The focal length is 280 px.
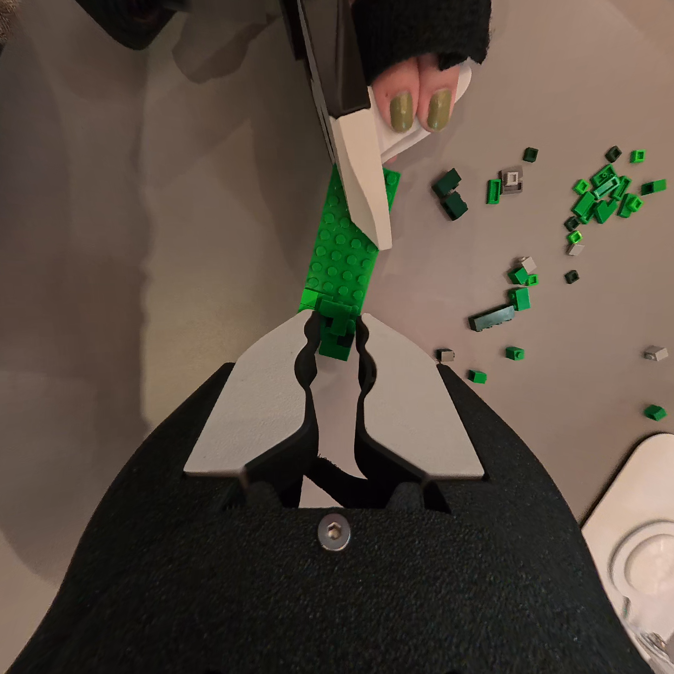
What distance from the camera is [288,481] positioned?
0.074 meters

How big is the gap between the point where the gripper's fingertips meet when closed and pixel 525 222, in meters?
0.173

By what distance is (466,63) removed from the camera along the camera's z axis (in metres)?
0.109

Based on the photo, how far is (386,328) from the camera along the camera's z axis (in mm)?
113

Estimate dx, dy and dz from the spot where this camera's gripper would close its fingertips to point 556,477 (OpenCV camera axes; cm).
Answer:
(19.6, 13.5, 10.9)

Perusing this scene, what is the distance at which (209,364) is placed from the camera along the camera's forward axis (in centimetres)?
20.7

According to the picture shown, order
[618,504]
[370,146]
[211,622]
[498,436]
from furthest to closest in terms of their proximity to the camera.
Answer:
1. [618,504]
2. [370,146]
3. [498,436]
4. [211,622]

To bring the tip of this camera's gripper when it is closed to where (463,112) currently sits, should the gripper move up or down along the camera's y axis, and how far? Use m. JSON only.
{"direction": "up", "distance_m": 0.144}

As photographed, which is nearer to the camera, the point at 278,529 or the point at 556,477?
the point at 278,529

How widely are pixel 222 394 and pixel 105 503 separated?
3.3 cm

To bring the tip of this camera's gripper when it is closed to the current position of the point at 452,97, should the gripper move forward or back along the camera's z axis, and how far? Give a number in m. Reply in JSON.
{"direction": "back", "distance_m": 0.033}

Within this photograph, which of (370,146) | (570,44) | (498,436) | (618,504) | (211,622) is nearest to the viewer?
(211,622)

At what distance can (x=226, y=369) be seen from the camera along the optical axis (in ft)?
0.299

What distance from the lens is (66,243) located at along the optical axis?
18.5cm

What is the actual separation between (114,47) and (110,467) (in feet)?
0.910

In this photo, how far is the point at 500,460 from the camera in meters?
0.065

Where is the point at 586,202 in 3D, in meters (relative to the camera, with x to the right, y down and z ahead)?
(0.184, -0.099, 0.209)

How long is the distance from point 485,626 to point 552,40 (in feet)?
1.018

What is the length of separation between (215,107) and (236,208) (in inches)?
2.39

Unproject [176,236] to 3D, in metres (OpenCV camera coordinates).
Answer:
(-0.108, -0.067, 0.190)

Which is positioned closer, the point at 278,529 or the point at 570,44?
the point at 278,529

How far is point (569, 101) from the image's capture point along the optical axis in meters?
0.199

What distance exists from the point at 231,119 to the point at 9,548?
353mm

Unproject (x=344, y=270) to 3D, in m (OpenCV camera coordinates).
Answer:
(0.004, -0.034, 0.145)

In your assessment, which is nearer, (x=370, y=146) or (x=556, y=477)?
(x=370, y=146)

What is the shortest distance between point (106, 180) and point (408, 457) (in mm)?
238

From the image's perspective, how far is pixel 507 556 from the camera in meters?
0.047
